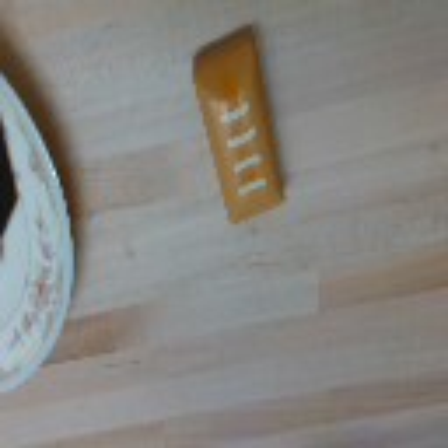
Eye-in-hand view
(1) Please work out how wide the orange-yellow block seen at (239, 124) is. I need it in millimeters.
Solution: Approx. 44 millimeters.
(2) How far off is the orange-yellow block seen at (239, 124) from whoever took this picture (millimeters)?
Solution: Approx. 301 millimeters.
